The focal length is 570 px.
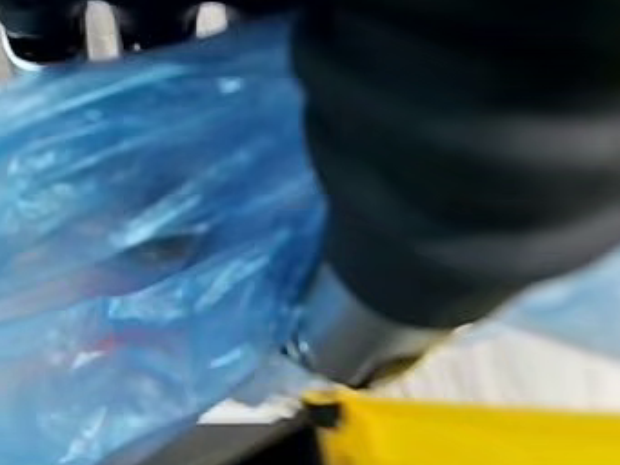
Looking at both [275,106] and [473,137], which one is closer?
[473,137]

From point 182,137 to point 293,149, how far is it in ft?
0.07

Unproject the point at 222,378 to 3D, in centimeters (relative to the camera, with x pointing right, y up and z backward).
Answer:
(-1.8, -3.0, -11.2)

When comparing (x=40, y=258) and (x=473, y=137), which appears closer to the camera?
(x=473, y=137)

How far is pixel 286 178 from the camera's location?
0.11m

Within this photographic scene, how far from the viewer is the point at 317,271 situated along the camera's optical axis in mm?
102

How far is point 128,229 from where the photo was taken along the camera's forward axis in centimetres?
11.0

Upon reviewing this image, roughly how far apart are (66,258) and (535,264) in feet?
0.28

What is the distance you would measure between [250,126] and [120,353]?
0.172 feet

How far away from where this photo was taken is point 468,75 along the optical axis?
0.06 metres

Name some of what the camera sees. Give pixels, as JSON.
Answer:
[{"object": "blue bag", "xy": [24, 280]}]

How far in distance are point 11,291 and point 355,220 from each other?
0.08 metres

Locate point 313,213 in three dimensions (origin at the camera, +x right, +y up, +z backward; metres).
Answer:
(0.000, 0.004, -0.111)

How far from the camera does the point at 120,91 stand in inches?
4.26

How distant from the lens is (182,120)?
108 millimetres

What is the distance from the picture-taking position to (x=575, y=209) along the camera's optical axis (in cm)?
6.4

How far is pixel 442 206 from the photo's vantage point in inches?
2.57
